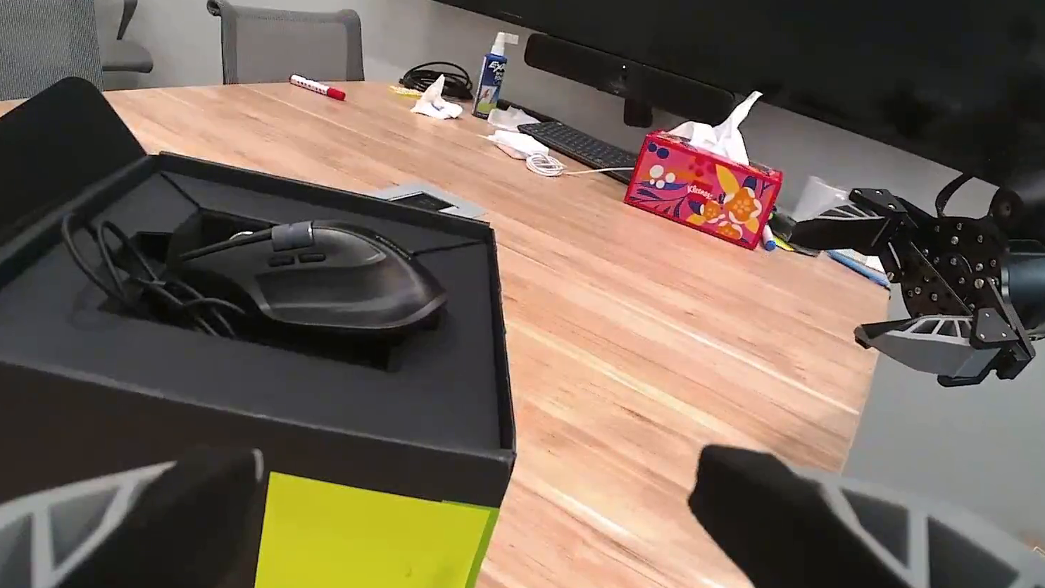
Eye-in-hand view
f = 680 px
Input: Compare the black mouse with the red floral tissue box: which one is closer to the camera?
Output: The black mouse is closer to the camera.
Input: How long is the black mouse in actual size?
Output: 12 cm, roughly.
